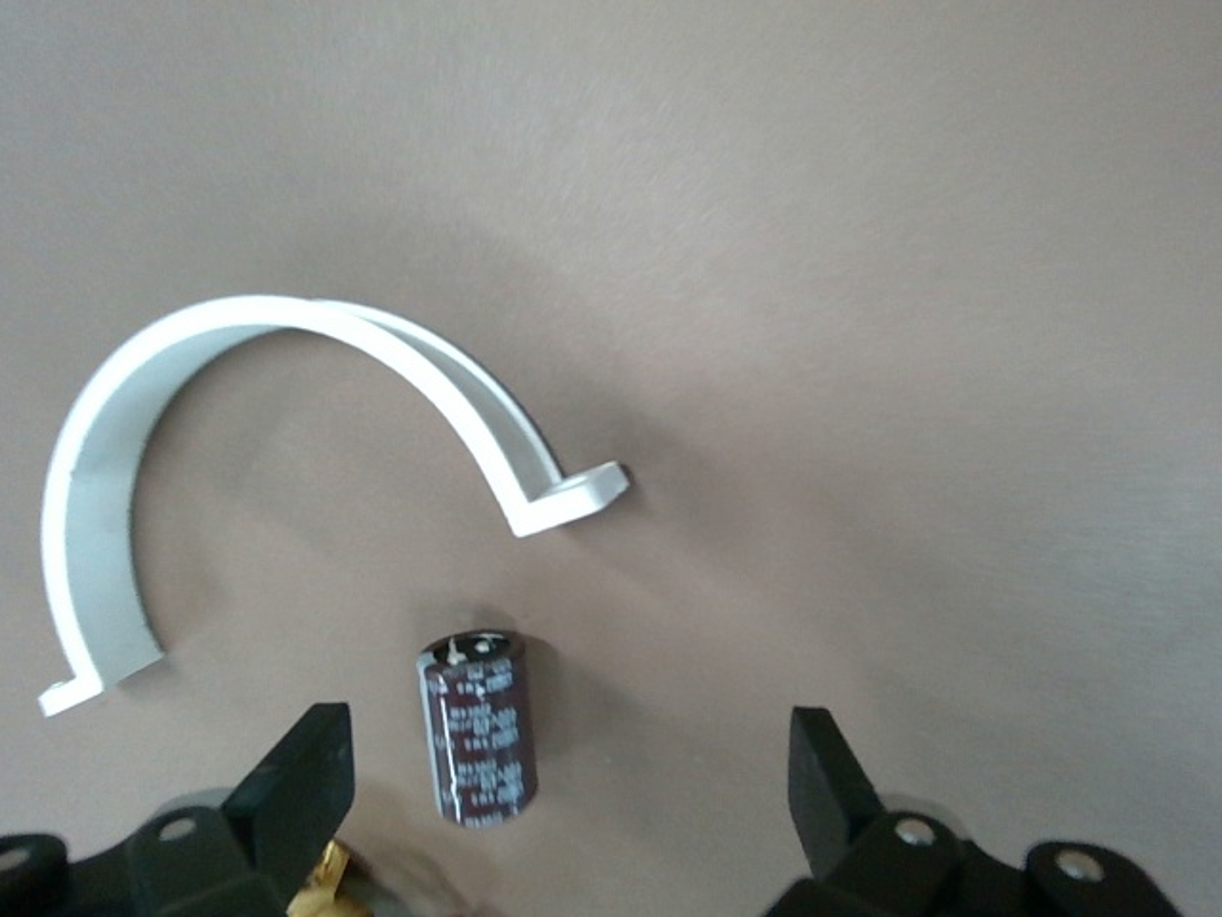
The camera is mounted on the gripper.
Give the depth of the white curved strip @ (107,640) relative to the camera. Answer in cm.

Maybe 23.2 centimeters.

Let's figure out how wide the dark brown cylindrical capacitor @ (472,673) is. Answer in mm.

Just about 27 millimeters.

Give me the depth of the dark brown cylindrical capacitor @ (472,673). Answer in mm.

About 198 millimeters.

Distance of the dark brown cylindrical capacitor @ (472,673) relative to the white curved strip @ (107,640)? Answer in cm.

I'd say 12.8 centimeters.

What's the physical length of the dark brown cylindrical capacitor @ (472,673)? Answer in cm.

It comes to about 5.2 centimeters.

